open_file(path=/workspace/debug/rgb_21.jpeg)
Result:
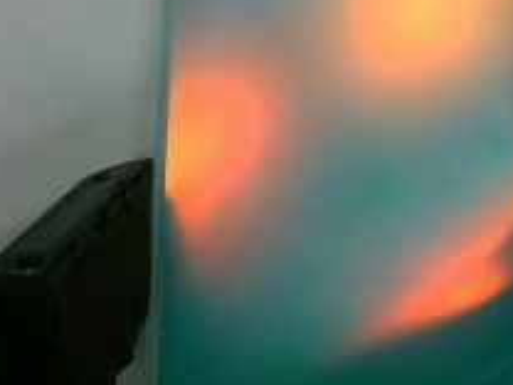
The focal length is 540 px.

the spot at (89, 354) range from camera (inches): 3
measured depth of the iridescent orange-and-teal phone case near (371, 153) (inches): 3
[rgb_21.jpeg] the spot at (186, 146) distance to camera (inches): 4
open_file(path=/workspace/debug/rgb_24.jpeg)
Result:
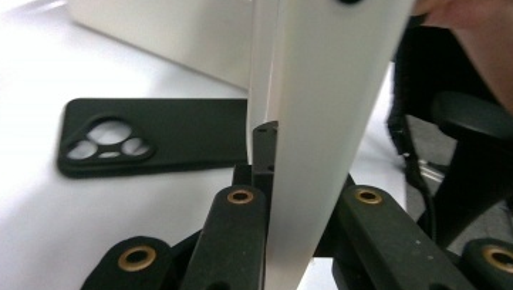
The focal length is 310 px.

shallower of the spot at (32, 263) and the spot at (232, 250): spot at (232, 250)
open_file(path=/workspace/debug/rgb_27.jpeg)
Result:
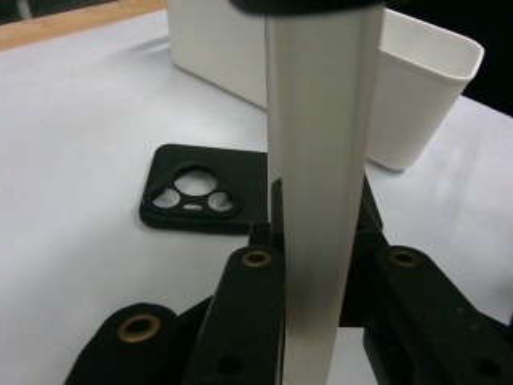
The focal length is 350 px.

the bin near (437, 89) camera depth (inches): 9
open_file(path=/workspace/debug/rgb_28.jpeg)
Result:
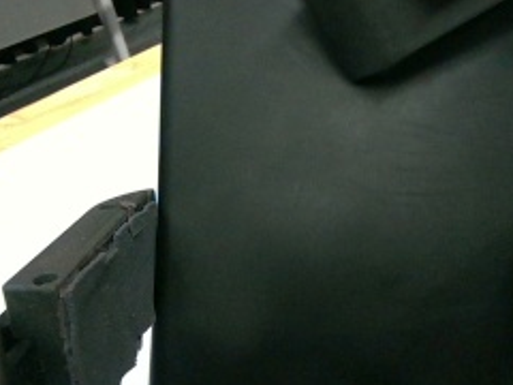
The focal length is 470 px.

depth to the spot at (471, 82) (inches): 3
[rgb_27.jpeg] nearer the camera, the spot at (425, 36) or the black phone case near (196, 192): black phone case near (196, 192)
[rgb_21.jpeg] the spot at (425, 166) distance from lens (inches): 3
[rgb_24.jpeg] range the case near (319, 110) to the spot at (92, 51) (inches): 13
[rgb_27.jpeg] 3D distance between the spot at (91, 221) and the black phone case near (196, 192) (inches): 3
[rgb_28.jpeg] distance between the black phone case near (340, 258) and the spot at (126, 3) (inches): 96
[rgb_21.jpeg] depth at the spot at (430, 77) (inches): 3
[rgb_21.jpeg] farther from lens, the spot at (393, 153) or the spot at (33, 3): spot at (33, 3)
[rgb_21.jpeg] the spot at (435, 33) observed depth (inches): 3
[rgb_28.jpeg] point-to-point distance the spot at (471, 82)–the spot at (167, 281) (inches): 3
